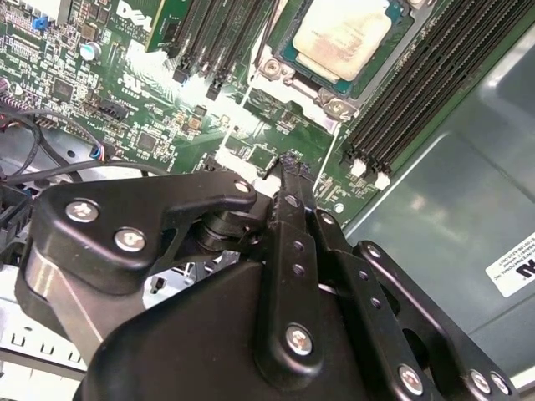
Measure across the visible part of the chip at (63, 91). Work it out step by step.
Real span ≈ 1.2 cm
Edge pixels: (53, 87), (72, 95)
Span in pixels = sqrt((72 - 53)^2 + (95 - 87)^2) = 21 px
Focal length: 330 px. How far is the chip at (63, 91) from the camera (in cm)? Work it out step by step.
Depth = focal length * real span / span in pixels = 330 * 1.2 / 21 = 18.9 cm
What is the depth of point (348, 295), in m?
0.087
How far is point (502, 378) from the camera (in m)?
0.085
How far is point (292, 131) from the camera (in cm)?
22.1
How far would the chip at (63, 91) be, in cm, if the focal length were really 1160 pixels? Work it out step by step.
Depth = focal length * real span / span in pixels = 1160 * 1.2 / 21 = 66.3 cm
